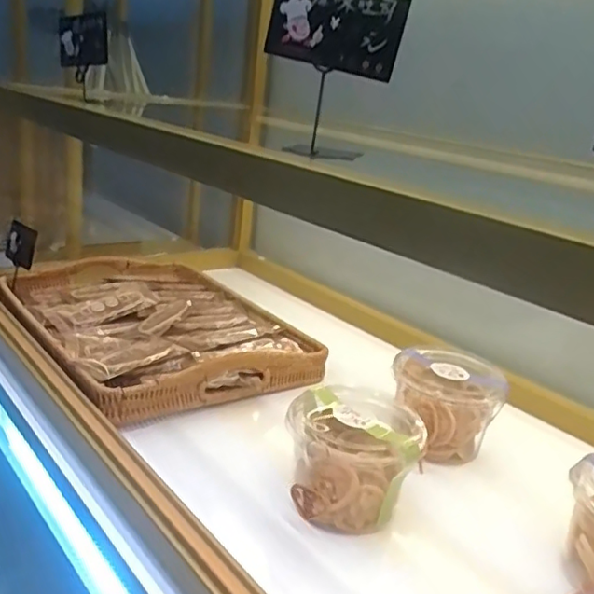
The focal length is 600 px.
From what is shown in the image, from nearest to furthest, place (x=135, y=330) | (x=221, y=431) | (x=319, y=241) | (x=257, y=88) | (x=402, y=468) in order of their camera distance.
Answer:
(x=402, y=468) < (x=221, y=431) < (x=135, y=330) < (x=257, y=88) < (x=319, y=241)

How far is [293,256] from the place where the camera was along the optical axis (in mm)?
1243

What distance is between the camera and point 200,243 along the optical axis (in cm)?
125.5

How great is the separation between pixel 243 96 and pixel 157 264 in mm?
355

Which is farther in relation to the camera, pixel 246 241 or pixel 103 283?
pixel 246 241

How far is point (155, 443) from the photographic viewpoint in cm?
62.2

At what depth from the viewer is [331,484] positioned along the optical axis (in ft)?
1.60

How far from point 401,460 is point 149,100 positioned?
771 millimetres

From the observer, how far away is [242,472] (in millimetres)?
693

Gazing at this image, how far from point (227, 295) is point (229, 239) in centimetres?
32.7

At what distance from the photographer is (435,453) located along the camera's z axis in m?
0.61

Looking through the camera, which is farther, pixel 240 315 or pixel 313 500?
pixel 240 315

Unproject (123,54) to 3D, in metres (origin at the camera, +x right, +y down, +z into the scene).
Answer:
(-0.301, -0.421, 1.060)

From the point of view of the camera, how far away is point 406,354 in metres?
0.66

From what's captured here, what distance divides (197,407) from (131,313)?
22.9 cm

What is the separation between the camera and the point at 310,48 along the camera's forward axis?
1.393 ft

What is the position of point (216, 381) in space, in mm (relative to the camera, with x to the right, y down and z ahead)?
(-88, 93, 655)

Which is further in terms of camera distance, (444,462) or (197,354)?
(197,354)

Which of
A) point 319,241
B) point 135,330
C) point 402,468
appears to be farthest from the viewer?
point 319,241

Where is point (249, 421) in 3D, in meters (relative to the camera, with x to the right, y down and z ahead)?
(-0.055, 0.144, 0.693)

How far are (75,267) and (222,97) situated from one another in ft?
1.41

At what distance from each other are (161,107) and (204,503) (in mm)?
674

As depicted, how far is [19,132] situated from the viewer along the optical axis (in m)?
1.03
